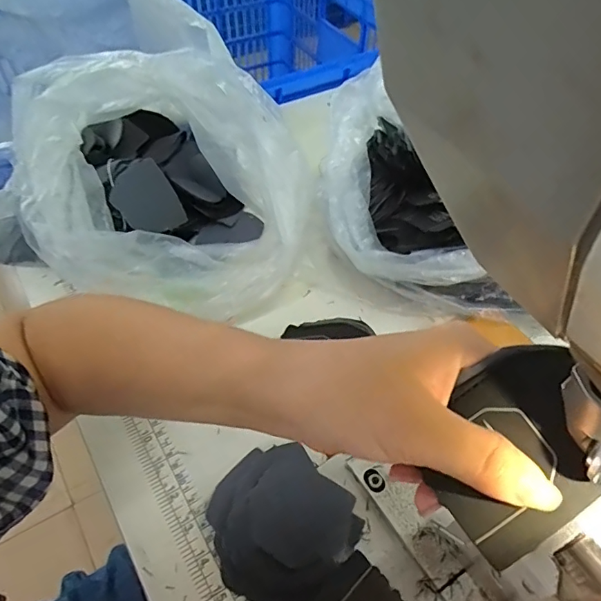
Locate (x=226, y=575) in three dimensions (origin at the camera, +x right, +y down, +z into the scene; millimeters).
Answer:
(-48, 181, 307)

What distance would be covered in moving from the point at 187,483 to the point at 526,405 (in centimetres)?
26.0

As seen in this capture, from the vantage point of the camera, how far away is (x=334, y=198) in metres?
0.429

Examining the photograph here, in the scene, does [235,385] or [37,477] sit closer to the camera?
[235,385]

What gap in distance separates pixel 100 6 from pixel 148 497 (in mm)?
840

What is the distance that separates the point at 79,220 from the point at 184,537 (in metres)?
0.264

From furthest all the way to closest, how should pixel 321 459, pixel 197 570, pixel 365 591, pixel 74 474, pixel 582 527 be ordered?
pixel 74 474
pixel 321 459
pixel 197 570
pixel 365 591
pixel 582 527

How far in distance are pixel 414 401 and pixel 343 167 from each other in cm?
30.2

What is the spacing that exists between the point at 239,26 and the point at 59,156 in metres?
0.774

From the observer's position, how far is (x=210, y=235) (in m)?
0.492

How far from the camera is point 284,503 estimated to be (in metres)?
0.322

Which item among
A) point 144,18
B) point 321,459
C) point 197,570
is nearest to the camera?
point 197,570

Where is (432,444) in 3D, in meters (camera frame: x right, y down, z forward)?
(0.045, 0.048, 0.157)

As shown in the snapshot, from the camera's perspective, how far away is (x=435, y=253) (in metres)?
0.381

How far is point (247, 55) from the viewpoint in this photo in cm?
109.3

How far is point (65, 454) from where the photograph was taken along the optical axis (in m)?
1.007

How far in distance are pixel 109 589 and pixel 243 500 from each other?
0.211 m

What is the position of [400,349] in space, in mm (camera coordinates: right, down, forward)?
(38, 19, 181)

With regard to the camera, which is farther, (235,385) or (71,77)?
(71,77)

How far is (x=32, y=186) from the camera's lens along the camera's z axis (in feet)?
1.370

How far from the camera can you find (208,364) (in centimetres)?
21.9

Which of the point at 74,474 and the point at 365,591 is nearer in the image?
the point at 365,591

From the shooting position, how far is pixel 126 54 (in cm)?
44.0
